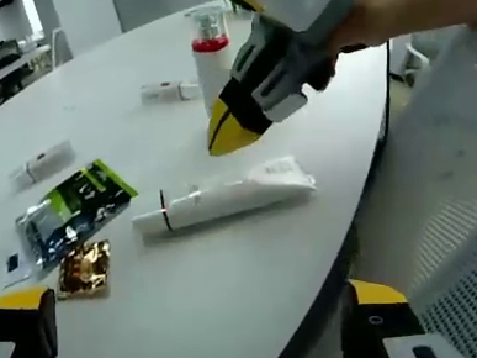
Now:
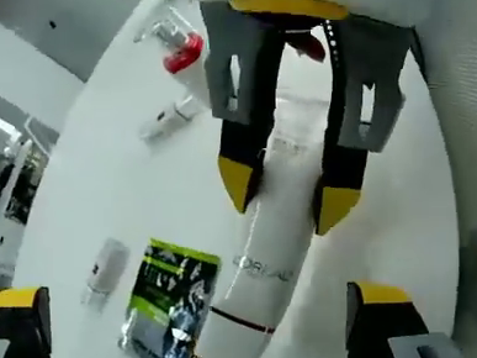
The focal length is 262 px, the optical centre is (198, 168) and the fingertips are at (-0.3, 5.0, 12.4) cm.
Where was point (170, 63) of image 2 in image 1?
[197, 44]
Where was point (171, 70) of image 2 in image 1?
[195, 49]
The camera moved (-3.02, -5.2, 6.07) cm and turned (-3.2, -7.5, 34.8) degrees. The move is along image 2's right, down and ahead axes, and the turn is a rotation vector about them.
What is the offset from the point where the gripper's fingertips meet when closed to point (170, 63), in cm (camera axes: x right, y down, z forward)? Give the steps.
In image 1: (197, 44)
Lens distortion: too large to triangulate
Estimated depth: about 22.0 cm
Right of the camera: about -2.5 cm
Down from the camera: about -9.3 cm
From the fingertips = (right, down, depth) - fingertips = (-2.5, -9.3, 22.0) - (-0.3, 5.0, 12.4) = (-2.2, -14.3, 9.6) cm
Is that point where the fingertips would close? no
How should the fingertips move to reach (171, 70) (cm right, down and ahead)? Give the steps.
In image 1: (195, 49)
Lens distortion: too large to triangulate
Estimated depth: about 22.4 cm
Right of the camera: about -2.4 cm
Down from the camera: about -8.8 cm
From the fingertips = (right, down, depth) - fingertips = (-2.4, -8.8, 22.4) - (-0.3, 5.0, 12.4) = (-2.1, -13.8, 10.0) cm
Is that point where the fingertips would close? no
